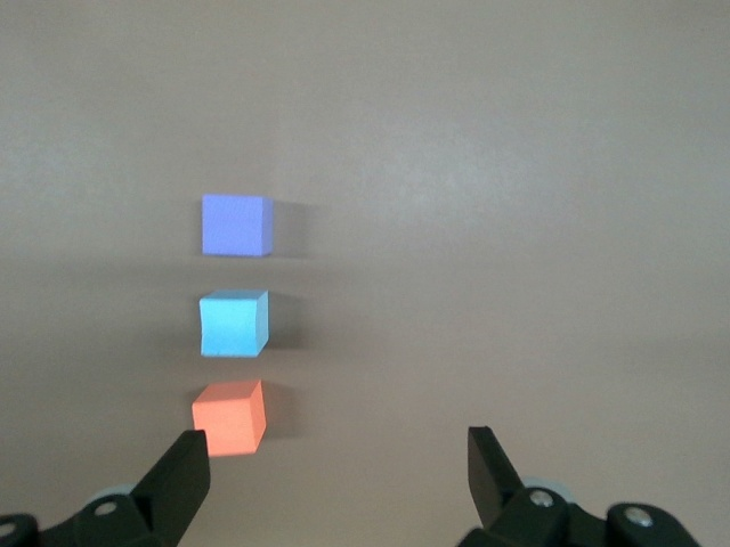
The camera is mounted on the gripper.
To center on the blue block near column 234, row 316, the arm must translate left.
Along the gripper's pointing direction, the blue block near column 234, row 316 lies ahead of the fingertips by twenty-nine centimetres.
